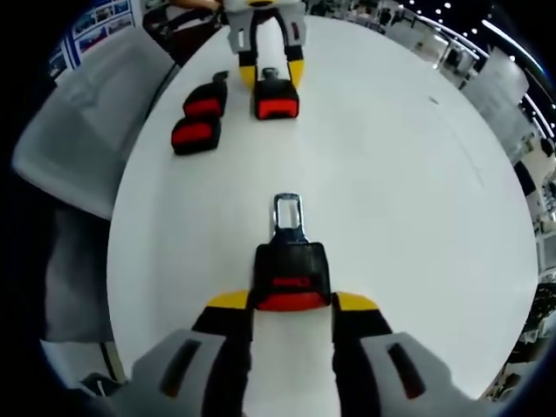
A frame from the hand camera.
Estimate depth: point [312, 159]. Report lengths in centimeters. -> 17.8
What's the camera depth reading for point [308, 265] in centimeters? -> 11.8
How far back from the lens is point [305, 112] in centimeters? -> 20.9
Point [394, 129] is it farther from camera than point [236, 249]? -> yes
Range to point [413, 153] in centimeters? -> 18.9
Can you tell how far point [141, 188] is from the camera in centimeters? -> 16.5
